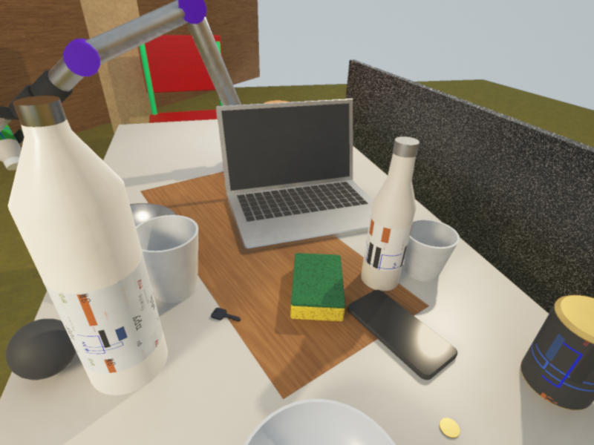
Which is nearer in depth, the surface at (540,363) or the surface at (416,300)?
[A] the surface at (540,363)
[B] the surface at (416,300)
Answer:
A
Distance, the cup located at (172,263) to the coin located at (449,428)?
[A] 67.8 cm
[B] 122.0 cm
[C] 37.7 cm
Answer:
C
I need to know which of the cup located at (172,263) and the coin located at (449,428) is farther from the camera.
[A] the coin
[B] the cup
Answer:
B
Looking at this photo, what's the depth of the sponge located at (318,288)?
[A] 81.7 cm
[B] 50.6 cm
[C] 131.9 cm
[D] 212.9 cm
Answer:
B
The sponge located at (318,288) is how far from the bottle located at (86,250)?
[A] 58.5 cm
[B] 30.3 cm
[C] 15.7 cm
Answer:
B
Is the surface at (560,402) or the bottle located at (86,250) the nearer one?
[A] the bottle located at (86,250)
[B] the surface at (560,402)
Answer:
A
How distant is the surface at (560,402) from the surface at (136,204)?
[A] 141.1 cm
[B] 32.9 cm
[C] 68.1 cm
[D] 15.8 cm
Answer:
C
